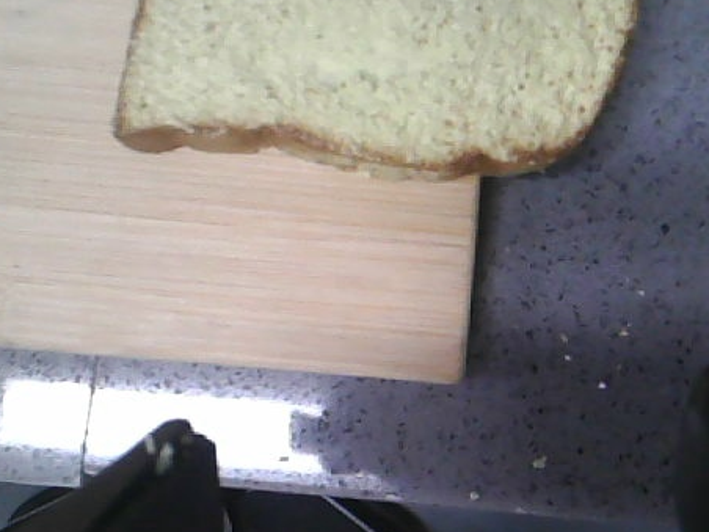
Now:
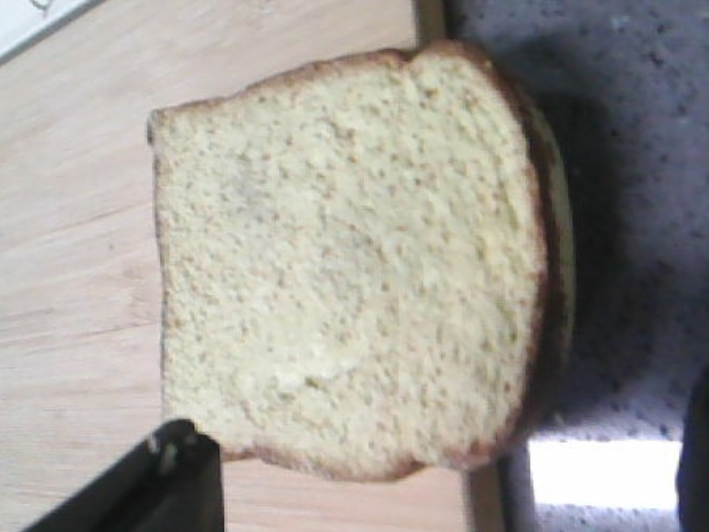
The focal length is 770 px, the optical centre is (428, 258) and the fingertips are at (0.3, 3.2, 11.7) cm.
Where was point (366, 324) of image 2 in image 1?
[451, 35]
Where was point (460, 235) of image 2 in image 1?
out of view
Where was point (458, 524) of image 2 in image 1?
[466, 229]
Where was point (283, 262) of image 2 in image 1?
out of view
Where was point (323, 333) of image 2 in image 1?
[398, 33]
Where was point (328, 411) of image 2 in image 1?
[387, 104]
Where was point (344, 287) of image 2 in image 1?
out of view
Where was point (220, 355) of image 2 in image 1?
[239, 29]
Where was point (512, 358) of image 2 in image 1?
[591, 88]
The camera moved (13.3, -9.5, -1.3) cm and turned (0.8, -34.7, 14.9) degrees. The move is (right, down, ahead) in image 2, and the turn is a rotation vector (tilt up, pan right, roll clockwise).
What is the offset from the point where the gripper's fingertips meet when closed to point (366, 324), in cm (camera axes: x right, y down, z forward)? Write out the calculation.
In image 1: (451, 35)
Lens distortion: small
With the camera's turn undone = (451, 35) rotated by (-0.8, 34.7, -14.9) degrees = (909, -66)
Shift in x = 909 - 366 = 543 px
Pixels from centre = 909 - 428 = 481 px
Depth = (focal length * move right - pixels from centre * move ahead) / shift = (770 * 13.3 - 481 * (-1.3)) / 543 = (10241 - (-625.3)) / 543 = 10866.3 / 543 = 20.0 cm
Right of the camera = (x - centre x) * depth / focal length = (366 - 428) * 20.0 / 770 = -1.6 cm
Down from the camera = (y - centre y) * depth / focal length = (324 - 258) * 20.0 / 770 = 1.7 cm
From the fingertips = (right, down, depth) - fingertips = (-1.6, 1.7, 20.0) - (0.3, 3.2, 11.7) = (-1.9, -1.5, 8.3) cm
Between the fingers? no
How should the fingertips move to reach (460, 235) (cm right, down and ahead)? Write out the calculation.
In image 1: out of view, so can't triangulate
Estimated depth ≈ 18.4 cm
Right of the camera = (x - centre x) * depth / focal length = (460 - 428) * 18.4 / 770 = 0.8 cm
Down from the camera = (y - centre y) * depth / focal length = (235 - 258) * 18.4 / 770 = -0.5 cm
From the fingertips = (right, down, depth) - fingertips = (0.8, -0.5, 18.4) - (0.3, 3.2, 11.7) = (0.5, -3.7, 6.7) cm
Between the fingers? no
